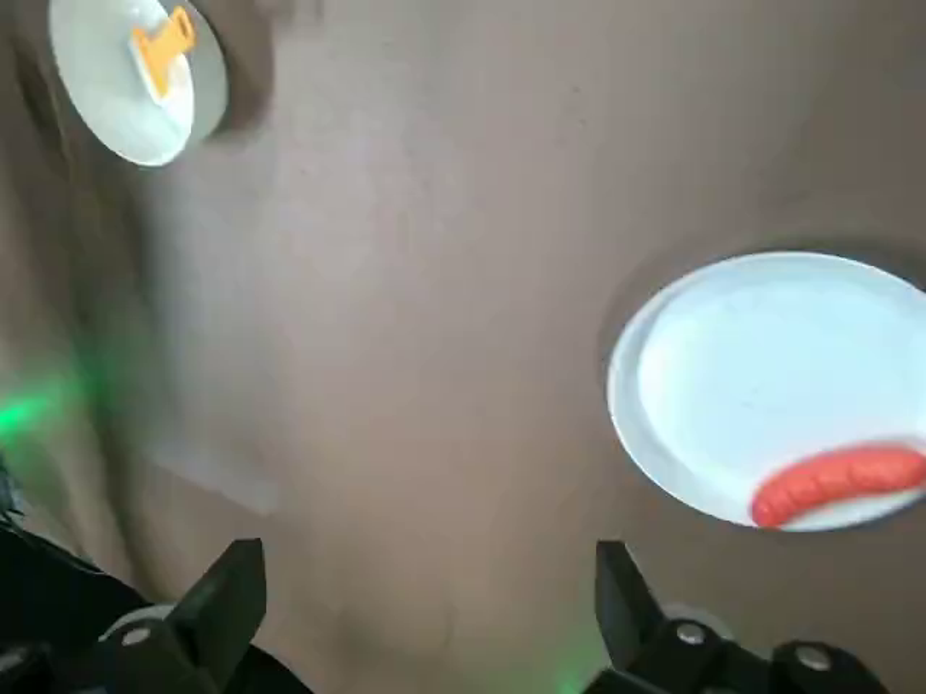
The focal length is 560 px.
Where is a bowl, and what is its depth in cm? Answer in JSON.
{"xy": [138, 87], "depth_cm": 40.7}
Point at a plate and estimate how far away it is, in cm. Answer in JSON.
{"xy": [767, 378], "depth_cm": 32.6}
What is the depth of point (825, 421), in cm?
32.3
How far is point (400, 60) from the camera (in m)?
0.33
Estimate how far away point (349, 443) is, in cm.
50.3
